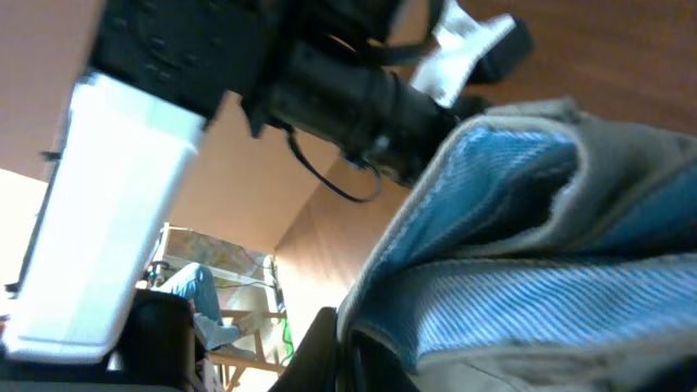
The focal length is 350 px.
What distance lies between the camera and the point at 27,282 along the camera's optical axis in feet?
0.613

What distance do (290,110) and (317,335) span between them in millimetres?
140

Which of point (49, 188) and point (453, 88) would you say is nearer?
point (49, 188)

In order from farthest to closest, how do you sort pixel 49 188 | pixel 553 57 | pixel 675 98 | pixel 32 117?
pixel 32 117, pixel 553 57, pixel 675 98, pixel 49 188

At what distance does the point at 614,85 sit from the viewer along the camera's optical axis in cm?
39.6

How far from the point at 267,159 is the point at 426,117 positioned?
0.611 m

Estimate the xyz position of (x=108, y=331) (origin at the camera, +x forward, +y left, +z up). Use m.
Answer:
(0.217, 0.147, -0.085)

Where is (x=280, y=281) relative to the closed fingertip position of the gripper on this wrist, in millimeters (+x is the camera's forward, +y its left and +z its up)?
(746, 154, -172)

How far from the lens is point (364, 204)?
2.259ft

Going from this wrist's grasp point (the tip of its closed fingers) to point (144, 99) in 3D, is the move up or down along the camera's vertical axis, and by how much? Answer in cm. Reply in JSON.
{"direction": "up", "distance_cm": 7.8}

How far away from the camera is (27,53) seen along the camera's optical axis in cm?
57.0

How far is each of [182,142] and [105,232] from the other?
6.7 centimetres

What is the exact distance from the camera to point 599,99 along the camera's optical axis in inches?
15.89

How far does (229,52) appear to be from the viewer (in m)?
0.154

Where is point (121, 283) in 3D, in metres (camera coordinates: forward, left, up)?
(0.203, 0.130, -0.052)

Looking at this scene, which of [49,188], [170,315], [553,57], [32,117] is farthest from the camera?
[32,117]

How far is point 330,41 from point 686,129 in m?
0.358

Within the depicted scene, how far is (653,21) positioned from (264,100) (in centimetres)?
45.9

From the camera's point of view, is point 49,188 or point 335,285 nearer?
point 49,188

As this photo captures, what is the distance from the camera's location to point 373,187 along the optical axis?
681mm

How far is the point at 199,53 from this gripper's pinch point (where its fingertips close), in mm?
127

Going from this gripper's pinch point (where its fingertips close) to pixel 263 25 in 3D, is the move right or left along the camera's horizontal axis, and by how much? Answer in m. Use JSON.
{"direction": "left", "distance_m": 0.035}

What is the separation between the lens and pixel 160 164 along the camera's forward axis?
0.175 meters

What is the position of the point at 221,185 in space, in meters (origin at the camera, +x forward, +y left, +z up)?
(0.788, 0.276, 0.020)

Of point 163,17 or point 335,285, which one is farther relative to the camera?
point 335,285

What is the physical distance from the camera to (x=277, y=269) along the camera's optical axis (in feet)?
2.866

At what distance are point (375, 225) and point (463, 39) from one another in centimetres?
43.5
